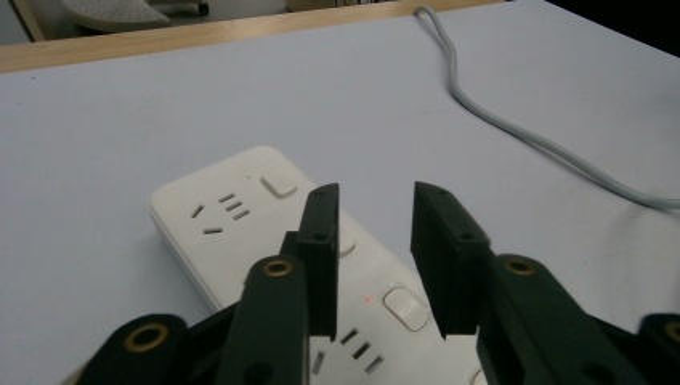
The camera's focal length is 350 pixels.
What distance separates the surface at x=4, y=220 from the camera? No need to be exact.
~7 inches

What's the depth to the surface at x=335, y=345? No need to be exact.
~5 inches

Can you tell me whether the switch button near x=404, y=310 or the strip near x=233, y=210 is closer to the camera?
the switch button

